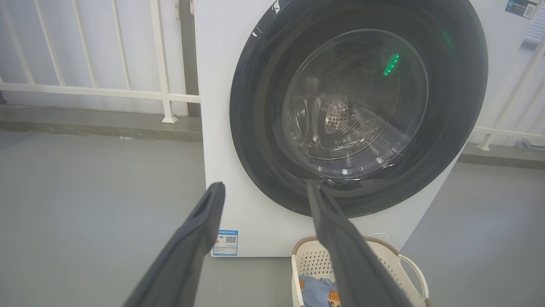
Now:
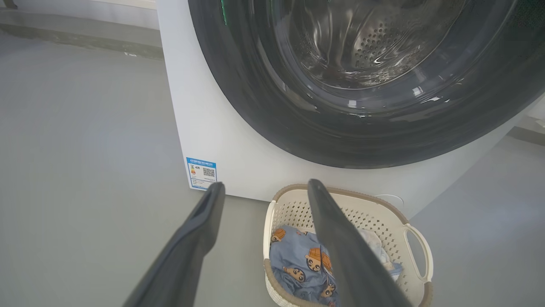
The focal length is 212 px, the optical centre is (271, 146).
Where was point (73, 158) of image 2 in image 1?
[90, 247]
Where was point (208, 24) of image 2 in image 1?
[244, 137]
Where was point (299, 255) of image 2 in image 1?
[321, 299]
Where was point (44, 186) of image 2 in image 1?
[68, 280]
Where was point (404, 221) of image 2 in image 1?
[396, 253]
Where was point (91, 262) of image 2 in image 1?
out of view
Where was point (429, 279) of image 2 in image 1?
[427, 296]
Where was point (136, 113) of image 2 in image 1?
[142, 194]
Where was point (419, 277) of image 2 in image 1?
[419, 296]
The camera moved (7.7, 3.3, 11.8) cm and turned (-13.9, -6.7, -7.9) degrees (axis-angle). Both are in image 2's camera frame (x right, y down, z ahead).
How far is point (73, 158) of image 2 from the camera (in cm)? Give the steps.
Match in image 1: (90, 247)
Lens distortion: too large to triangulate
Depth ≈ 54.8 cm
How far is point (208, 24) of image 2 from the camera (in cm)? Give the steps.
Match in image 1: (244, 137)
Lens distortion: small
Without the rotation = (244, 137) rotated by (13.9, 6.7, 7.9) degrees = (274, 82)
Parallax in x = 274 − 208 = 66 px
Pixels from centre = 274 − 271 = 3 px
Depth = (focal length × move right − pixels from centre × move ahead) ÷ parallax = (212 × 7.7 − 3 × 11.8) ÷ 66 = (1632.4 − 35.4) ÷ 66 = 1597 ÷ 66 = 24.2 cm
